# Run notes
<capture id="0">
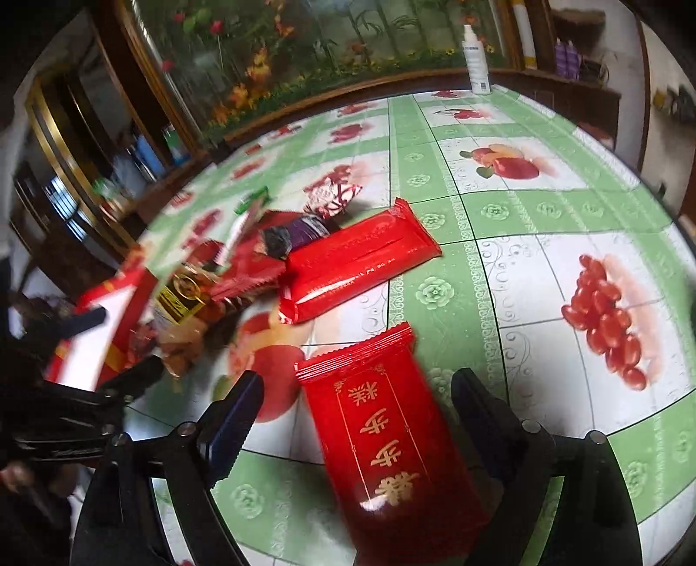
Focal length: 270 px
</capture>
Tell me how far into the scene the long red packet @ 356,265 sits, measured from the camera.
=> 16.4 cm
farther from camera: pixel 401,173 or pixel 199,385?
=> Pixel 401,173
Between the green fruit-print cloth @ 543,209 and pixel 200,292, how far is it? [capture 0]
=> 26.4 cm
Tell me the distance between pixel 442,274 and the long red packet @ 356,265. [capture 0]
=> 5.3 cm
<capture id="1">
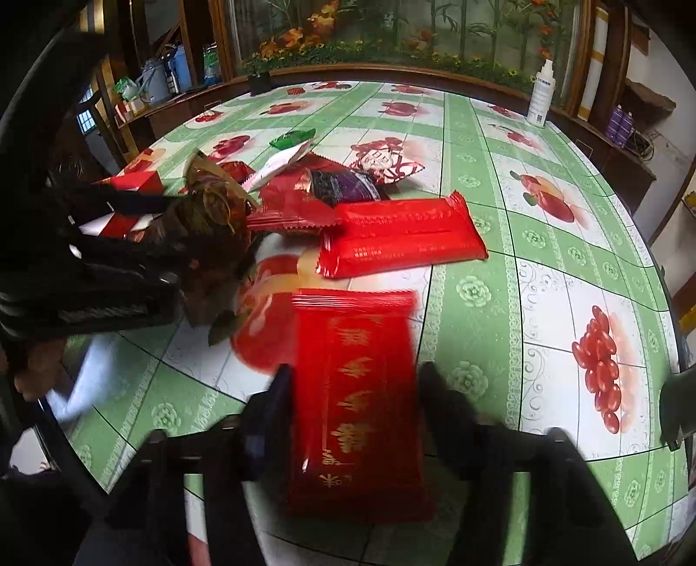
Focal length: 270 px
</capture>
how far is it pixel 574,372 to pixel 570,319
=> 3.9 cm
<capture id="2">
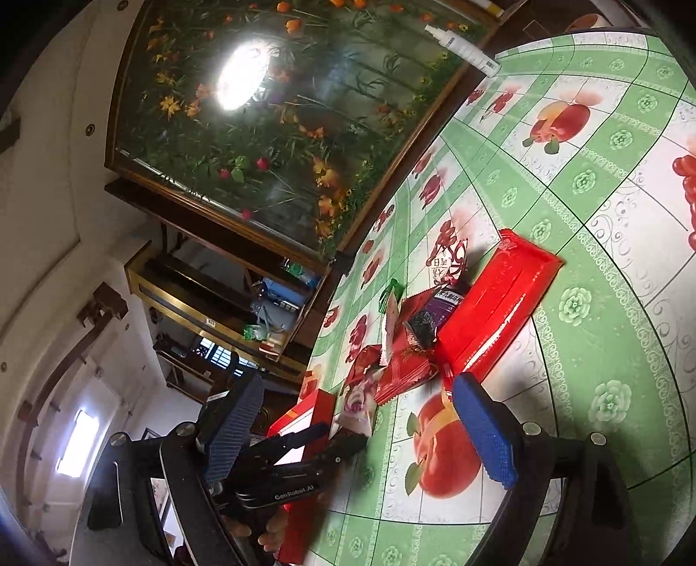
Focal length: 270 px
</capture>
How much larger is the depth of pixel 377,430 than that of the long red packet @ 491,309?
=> 8.0 cm
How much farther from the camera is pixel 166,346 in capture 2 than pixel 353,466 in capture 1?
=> 321.3 cm
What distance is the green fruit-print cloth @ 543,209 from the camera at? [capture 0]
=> 16.2 cm
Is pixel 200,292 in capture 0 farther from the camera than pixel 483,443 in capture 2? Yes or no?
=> Yes
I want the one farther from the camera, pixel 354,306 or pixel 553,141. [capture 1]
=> Pixel 553,141
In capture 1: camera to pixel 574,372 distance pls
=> 11.7 cm
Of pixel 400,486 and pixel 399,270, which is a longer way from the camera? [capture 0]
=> Pixel 399,270
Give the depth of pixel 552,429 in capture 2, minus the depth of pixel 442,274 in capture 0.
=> -7.0 cm
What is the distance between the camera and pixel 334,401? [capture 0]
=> 11.7 cm
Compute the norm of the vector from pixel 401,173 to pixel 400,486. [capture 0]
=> 26.0 cm
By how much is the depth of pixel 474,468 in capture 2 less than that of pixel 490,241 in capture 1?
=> 5.9 cm
